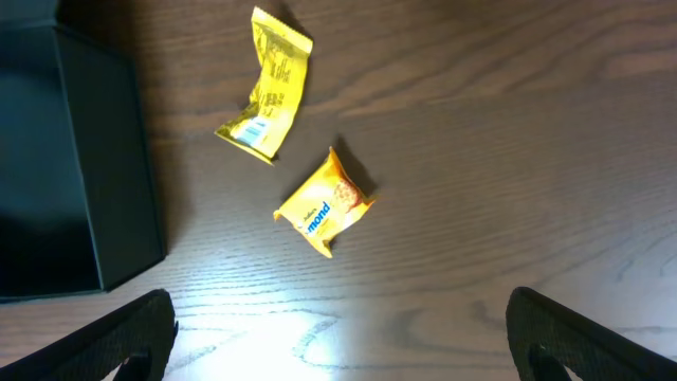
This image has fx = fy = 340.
What direction, left or right, puts the gripper in line with the yellow packet located at (257, 131)? Return JSON. -> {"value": "left"}
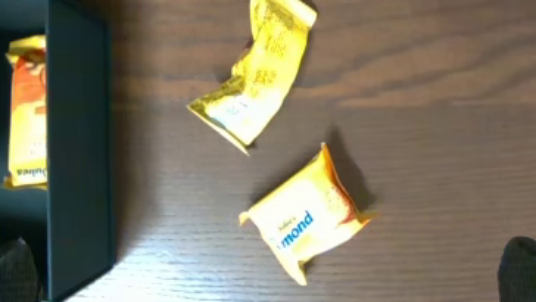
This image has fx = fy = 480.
What direction, left or right, puts the gripper in line with the yellow packet located at (240, 105)? Return JSON. -> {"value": "left"}
